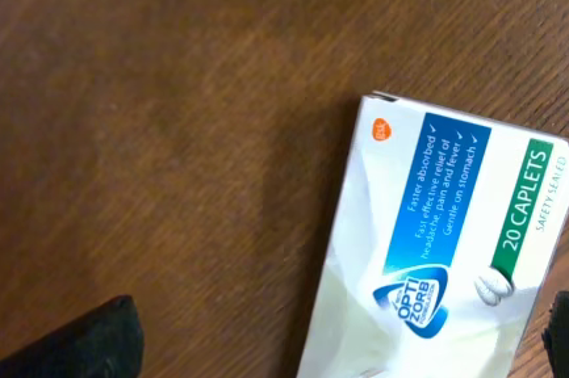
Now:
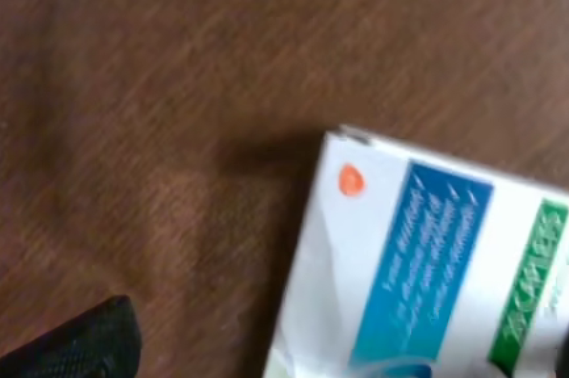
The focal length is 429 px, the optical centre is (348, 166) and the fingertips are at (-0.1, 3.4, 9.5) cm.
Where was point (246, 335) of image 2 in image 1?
[303, 265]
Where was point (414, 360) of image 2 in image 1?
[434, 265]
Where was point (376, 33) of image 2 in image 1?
[400, 17]
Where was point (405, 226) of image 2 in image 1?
[423, 161]
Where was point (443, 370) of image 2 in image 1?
[456, 274]
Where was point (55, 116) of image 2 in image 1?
[152, 97]
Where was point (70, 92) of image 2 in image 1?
[162, 79]
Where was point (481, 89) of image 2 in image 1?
[488, 58]
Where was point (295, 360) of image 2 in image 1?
[342, 266]
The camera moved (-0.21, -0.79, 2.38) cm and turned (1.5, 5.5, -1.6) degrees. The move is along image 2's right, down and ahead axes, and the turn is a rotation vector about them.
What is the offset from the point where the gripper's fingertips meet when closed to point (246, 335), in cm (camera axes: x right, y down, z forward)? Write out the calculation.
Same point in image 1: (303, 265)
Lens distortion: small
Corrected for the turn = (303, 265) rotated by (-1.5, -5.5, 1.6) degrees = (257, 277)
Parallax in y = 277 - 335 = -58 px
Pixels from centre = 277 - 166 = 111 px
Depth = (focal length * move down - pixels from centre * move ahead) / parallax = (429 * (-0.79) - 111 * 2.38) / (-58) = (-338.91 - 264.18) / (-58) = -603.09 / (-58) = 10.4 cm
Right of the camera = (x - centre x) * depth / focal length = (246 - 348) * 10.4 / 429 = -2.5 cm
Down from the camera = (y - centre y) * depth / focal length = (335 - 166) * 10.4 / 429 = 4.1 cm
Offset = (right, down, depth) - fingertips = (-2.5, 4.1, 10.4) - (-0.1, 3.4, 9.5) = (-2.4, 0.7, 0.9) cm
Between the fingers? maybe
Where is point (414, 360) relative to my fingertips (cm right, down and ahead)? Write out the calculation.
Same point in image 1: (434, 265)
Lens distortion: small
Corrected for the turn = (434, 265) rotated by (-1.5, -5.5, 1.6) degrees = (389, 277)
Parallax in y = 277 - 360 = -83 px
Pixels from centre = 277 - 166 = 111 px
Depth = (focal length * move down - pixels from centre * move ahead) / parallax = (429 * (-0.79) - 111 * 2.38) / (-83) = (-338.91 - 264.18) / (-83) = -603.09 / (-83) = 7.3 cm
Right of the camera = (x - centre x) * depth / focal length = (414 - 348) * 7.3 / 429 = 1.1 cm
Down from the camera = (y - centre y) * depth / focal length = (360 - 166) * 7.3 / 429 = 3.3 cm
Offset = (right, down, depth) - fingertips = (1.1, 3.3, 7.3) - (-0.1, 3.4, 9.5) = (1.2, -0.1, -2.2) cm
Between the fingers? maybe
